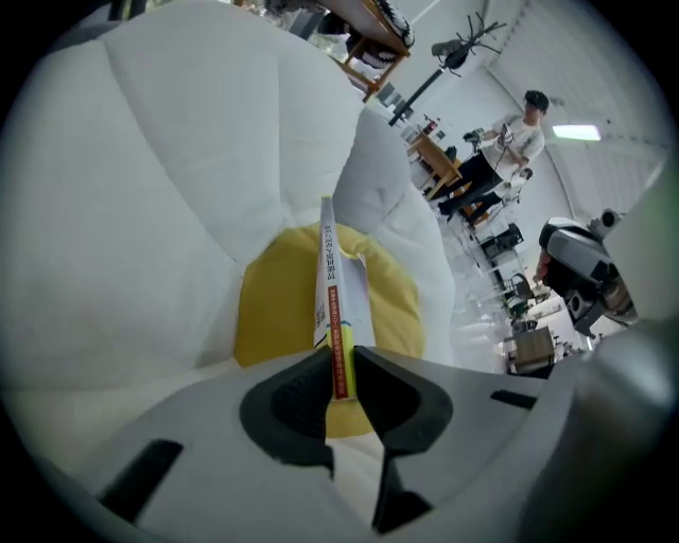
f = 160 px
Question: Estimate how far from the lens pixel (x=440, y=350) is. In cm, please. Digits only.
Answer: 31.8

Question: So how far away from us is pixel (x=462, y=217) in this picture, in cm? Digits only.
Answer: 194.0

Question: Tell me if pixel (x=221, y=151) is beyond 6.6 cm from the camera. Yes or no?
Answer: Yes

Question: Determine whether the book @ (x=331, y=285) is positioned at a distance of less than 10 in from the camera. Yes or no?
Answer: Yes

